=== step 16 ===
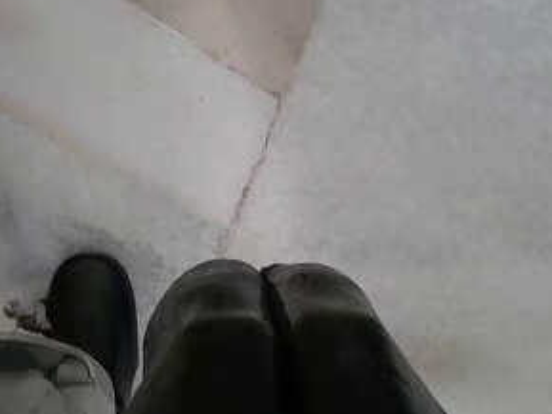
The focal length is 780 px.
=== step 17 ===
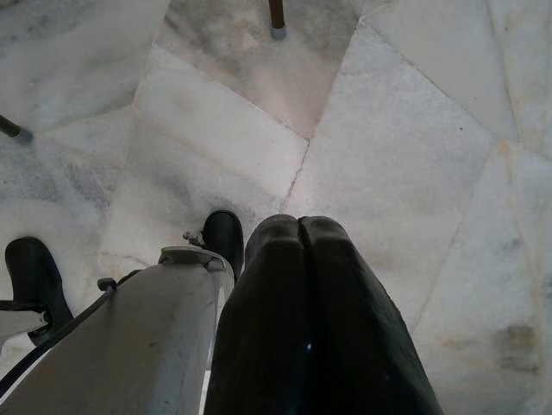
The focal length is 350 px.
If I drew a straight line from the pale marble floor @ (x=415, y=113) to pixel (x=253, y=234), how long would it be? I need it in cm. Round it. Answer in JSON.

{"estimate_cm": 63}

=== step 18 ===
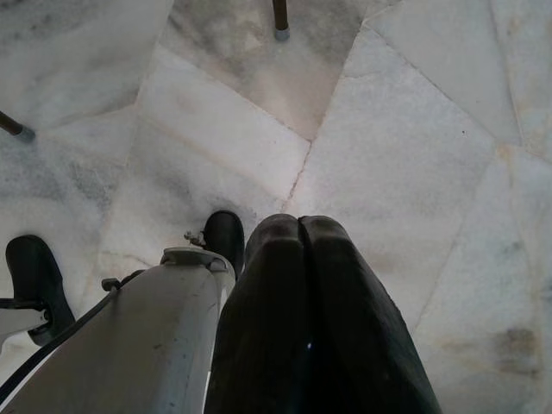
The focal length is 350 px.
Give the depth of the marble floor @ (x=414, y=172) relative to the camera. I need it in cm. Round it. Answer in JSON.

{"estimate_cm": 65}

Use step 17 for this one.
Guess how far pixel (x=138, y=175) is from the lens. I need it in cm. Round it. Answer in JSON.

{"estimate_cm": 61}

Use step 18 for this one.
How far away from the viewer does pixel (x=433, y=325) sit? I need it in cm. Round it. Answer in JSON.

{"estimate_cm": 68}

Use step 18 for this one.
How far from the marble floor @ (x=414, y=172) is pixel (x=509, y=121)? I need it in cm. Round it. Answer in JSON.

{"estimate_cm": 21}

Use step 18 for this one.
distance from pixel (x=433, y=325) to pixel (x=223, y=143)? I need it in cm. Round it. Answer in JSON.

{"estimate_cm": 53}

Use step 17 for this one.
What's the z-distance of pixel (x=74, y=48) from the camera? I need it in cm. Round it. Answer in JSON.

{"estimate_cm": 59}

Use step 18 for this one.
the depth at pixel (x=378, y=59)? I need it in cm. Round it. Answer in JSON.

{"estimate_cm": 63}

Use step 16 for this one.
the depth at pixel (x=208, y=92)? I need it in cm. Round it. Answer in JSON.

{"estimate_cm": 63}

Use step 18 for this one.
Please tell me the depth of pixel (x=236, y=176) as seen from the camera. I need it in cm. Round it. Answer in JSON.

{"estimate_cm": 62}

